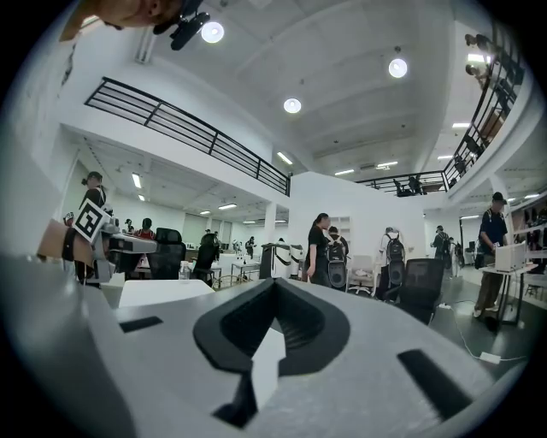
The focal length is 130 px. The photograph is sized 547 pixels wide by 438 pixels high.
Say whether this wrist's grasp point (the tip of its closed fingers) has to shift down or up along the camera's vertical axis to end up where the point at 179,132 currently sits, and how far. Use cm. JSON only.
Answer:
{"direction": "up", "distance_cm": 188.6}

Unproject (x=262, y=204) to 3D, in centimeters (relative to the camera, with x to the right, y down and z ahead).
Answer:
(-47.1, -36.9, 518.1)

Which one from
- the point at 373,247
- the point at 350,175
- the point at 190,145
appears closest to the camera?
the point at 190,145

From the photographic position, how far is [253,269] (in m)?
3.351

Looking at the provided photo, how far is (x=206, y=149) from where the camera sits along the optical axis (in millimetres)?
2765

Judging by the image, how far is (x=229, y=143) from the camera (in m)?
3.292

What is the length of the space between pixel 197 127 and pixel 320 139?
17.874ft

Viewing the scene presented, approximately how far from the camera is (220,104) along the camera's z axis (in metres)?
3.028

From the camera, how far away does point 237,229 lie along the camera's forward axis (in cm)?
749.5

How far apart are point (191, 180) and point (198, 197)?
1.465m

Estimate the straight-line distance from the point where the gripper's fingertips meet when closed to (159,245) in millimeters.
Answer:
1677

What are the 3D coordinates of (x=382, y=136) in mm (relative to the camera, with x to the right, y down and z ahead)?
(5022, -3602, 4365)

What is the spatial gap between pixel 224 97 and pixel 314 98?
3178 mm

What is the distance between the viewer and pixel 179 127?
2187 mm

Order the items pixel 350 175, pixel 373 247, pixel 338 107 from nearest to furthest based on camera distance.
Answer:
1. pixel 373 247
2. pixel 338 107
3. pixel 350 175

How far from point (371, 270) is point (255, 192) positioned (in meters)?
3.655

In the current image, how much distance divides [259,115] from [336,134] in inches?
144.88

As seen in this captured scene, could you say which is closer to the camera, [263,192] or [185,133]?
[185,133]

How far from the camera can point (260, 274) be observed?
10.323ft

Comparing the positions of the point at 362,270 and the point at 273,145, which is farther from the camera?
the point at 273,145

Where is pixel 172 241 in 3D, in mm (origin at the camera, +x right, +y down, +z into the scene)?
(-1230, 334, 1290)

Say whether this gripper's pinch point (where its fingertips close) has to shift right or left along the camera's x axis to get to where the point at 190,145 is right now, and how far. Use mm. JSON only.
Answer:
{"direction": "left", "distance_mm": 1761}

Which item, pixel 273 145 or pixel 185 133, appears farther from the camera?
pixel 273 145

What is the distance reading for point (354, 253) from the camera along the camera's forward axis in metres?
2.935

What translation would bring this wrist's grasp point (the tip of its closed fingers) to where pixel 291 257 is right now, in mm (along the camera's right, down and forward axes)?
(457, 1139, 3248)

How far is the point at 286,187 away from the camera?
5024 mm

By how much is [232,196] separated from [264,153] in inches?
76.95
